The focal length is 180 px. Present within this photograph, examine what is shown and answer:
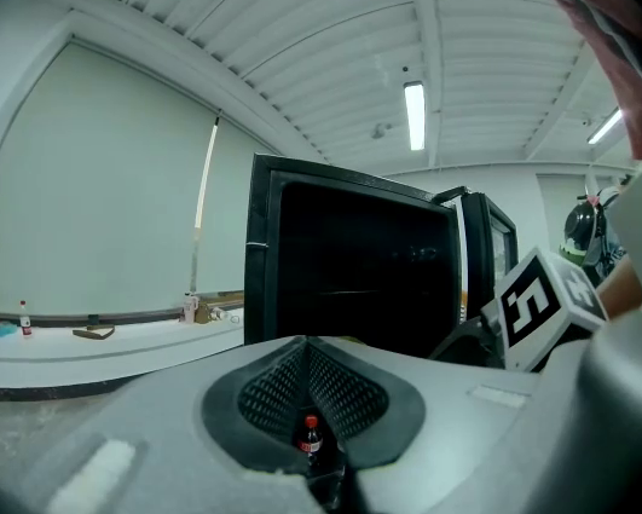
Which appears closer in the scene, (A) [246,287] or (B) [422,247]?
(A) [246,287]

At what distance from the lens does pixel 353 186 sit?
0.228m

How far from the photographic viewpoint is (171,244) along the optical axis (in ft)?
3.973

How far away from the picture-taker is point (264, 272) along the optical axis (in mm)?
178

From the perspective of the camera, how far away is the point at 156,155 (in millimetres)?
1001

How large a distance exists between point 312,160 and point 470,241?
292.4 cm

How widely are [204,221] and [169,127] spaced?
924mm

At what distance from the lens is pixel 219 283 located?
5.426 ft

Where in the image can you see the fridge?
[347, 269]

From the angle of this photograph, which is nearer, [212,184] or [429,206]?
[429,206]

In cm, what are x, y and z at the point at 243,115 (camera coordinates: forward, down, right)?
(160.4, -158.9, -83.2)

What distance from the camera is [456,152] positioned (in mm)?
2499

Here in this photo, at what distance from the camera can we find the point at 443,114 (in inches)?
69.20

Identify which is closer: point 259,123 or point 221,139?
point 221,139

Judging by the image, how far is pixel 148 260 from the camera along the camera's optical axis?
104.9 cm

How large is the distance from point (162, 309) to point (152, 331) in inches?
9.76

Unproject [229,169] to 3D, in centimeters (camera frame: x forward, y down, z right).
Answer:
(166.6, -92.6, -95.9)

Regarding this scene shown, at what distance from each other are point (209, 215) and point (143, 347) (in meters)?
1.237
